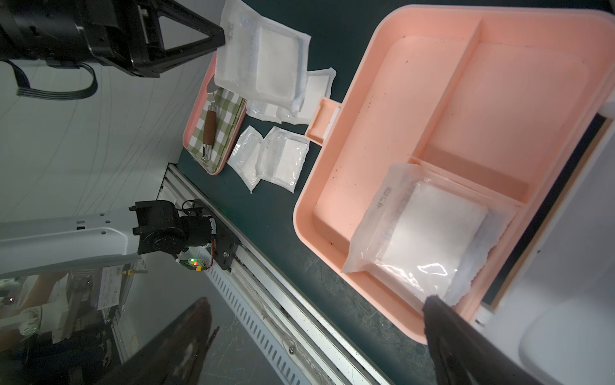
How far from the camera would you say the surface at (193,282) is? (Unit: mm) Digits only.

516

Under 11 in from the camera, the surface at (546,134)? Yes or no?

Yes.

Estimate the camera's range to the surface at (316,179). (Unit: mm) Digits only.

227

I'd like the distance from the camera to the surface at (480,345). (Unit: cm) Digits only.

6.6

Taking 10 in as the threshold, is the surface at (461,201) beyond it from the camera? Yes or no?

No.

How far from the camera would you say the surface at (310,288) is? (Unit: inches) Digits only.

13.8

